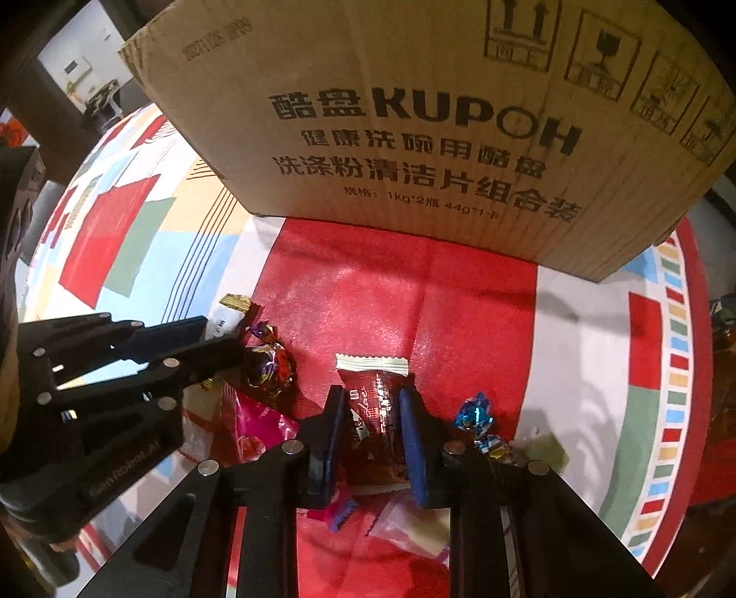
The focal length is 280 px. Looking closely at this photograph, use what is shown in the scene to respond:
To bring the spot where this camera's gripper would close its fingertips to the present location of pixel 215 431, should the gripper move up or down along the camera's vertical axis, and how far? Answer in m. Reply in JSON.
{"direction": "down", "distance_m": 0.027}

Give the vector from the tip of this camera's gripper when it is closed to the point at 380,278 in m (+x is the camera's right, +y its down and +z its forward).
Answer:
(0.003, -0.056, 0.021)

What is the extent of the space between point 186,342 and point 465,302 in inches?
6.03

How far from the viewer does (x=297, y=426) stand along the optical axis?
0.365 feet

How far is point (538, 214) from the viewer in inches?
3.83

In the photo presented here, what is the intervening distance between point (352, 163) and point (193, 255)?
0.15 metres

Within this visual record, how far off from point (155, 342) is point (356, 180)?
0.13 metres

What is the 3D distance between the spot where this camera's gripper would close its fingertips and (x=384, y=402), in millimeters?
17

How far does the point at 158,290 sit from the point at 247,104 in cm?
16.8

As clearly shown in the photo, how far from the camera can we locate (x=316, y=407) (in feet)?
0.44

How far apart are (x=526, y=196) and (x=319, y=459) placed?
0.12 m

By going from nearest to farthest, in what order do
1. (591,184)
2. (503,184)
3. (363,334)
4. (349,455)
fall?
(591,184) < (503,184) < (349,455) < (363,334)

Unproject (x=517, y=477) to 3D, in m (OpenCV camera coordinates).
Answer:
(0.043, 0.048, 0.066)

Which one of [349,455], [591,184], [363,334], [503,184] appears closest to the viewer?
[591,184]

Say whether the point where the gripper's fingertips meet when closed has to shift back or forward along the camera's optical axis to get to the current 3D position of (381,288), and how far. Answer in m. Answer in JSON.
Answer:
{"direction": "forward", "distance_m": 0.019}

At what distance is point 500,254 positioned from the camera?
14.3 cm

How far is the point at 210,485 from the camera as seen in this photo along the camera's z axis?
0.06m

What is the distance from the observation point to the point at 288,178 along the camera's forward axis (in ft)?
0.41

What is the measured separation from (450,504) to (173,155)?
407mm

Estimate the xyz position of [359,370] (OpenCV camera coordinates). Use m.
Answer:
(-0.006, 0.023, 0.122)

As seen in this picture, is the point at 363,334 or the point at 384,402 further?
the point at 363,334

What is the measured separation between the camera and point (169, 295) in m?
0.17

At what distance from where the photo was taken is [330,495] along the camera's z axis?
0.227 feet

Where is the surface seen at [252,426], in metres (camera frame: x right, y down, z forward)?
(-0.048, 0.044, 0.101)

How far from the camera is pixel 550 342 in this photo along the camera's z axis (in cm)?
12.6

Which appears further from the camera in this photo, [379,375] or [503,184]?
[379,375]

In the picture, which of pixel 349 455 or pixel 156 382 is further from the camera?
pixel 349 455
